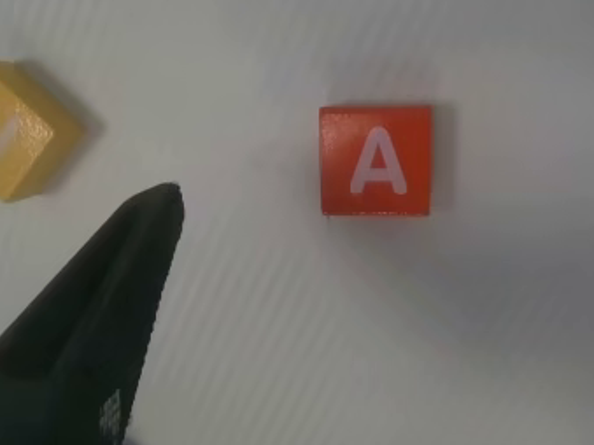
1. Give me the depth of point 381,254.
a. 0.100 meters
b. 0.034 meters
c. 0.058 meters
d. 0.172 meters
d
2. Q: distance between point 452,69 and point 493,423?
a. 0.111 meters
b. 0.019 meters
c. 0.061 meters
d. 0.034 meters
a
3. How far into the scene is point 146,14, counting from the camera?
a. 0.172 meters
b. 0.090 meters
a
4. how far apart point 514,328 and point 146,14
a. 0.145 meters
b. 0.072 meters
c. 0.035 meters
a
5. how far away is point 547,233 from the camera in this shot
a. 0.162 meters
b. 0.077 meters
a
6. Estimate how far from the lens point 104,295 is.
a. 0.020 meters
b. 0.055 meters
c. 0.093 meters
d. 0.033 meters
c
7. Can you estimate how far point 381,254 is from point 547,233?
a. 0.029 meters
b. 0.017 meters
c. 0.085 meters
d. 0.050 meters
d
8. How far does the camera sit from point 452,69?
a. 0.081 meters
b. 0.158 meters
b
